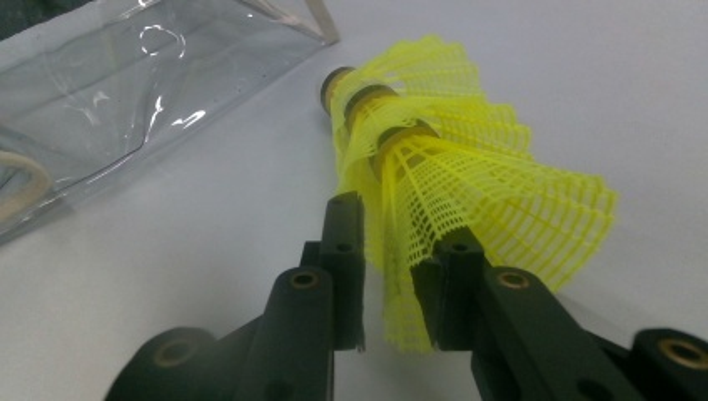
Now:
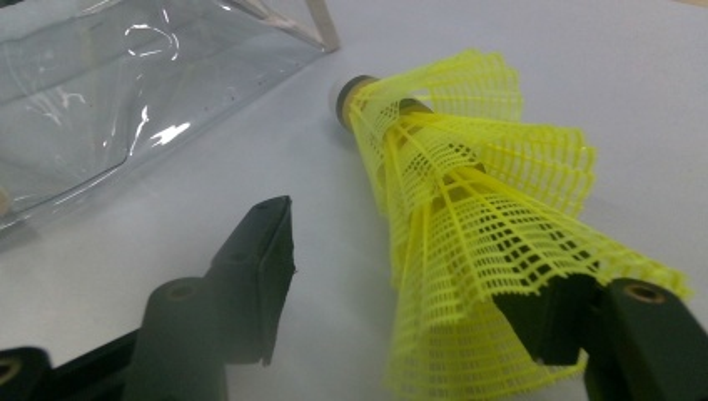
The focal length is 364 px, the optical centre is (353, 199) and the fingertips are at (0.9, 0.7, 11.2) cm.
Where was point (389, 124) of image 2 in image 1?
[358, 106]
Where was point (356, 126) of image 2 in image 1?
[333, 109]
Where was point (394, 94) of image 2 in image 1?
[364, 79]
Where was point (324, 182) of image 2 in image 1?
[312, 164]
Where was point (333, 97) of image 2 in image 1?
[318, 86]
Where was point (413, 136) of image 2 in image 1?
[374, 113]
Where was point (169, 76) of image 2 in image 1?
[181, 71]
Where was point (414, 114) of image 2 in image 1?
[383, 97]
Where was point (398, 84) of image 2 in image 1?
[366, 70]
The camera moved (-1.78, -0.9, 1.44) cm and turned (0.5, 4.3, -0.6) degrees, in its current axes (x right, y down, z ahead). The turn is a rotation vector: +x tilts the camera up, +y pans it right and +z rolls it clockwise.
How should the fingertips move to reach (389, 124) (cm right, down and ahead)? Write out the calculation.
Match in image 1: (358, 106)
Lens distortion: small
With the camera's turn undone = (358, 106) rotated by (-0.5, -4.3, 0.6) degrees = (332, 109)
Parallax in x = 332 − 389 = -57 px
Pixels from centre = 332 − 353 = -21 px
Depth = (focal length × move right − pixels from centre × move ahead) ÷ parallax = (364 × (-1.78) − (-21) × 1.44) ÷ (-57) = (-647.92 − (-30.24)) ÷ (-57) = -617.68 ÷ (-57) = 10.8 cm
Right of the camera = (x − centre x) × depth ÷ focal length = (389 − 353) × 10.8 ÷ 364 = 1.1 cm
Down from the camera = (y − centre y) × depth ÷ focal length = (124 − 199) × 10.8 ÷ 364 = -2.2 cm
From the fingertips = (right, down, depth) − fingertips = (1.1, -2.2, 10.8) − (0.9, 0.7, 11.2) = (0.2, -2.9, -0.4) cm
Would closing now pinch that exact spot? no
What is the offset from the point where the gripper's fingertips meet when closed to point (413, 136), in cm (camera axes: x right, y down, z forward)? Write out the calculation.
Match in image 1: (374, 113)
Lens distortion: small
With the camera's turn undone = (374, 113) rotated by (-0.5, -4.3, 0.6) degrees = (348, 117)
Parallax in x = 348 − 413 = -65 px
Pixels from centre = 348 − 353 = -5 px
Depth = (focal length × move right − pixels from centre × move ahead) ÷ parallax = (364 × (-1.78) − (-5) × 1.44) ÷ (-65) = (-647.92 − (-7.2)) ÷ (-65) = -640.72 ÷ (-65) = 9.9 cm
Right of the camera = (x − centre x) × depth ÷ focal length = (413 − 353) × 9.9 ÷ 364 = 1.6 cm
Down from the camera = (y − centre y) × depth ÷ focal length = (136 − 199) × 9.9 ÷ 364 = -1.7 cm
From the fingertips = (right, down, depth) − fingertips = (1.6, -1.7, 9.9) − (0.9, 0.7, 11.2) = (0.7, -2.4, -1.3) cm
Would closing now pinch that exact spot? no
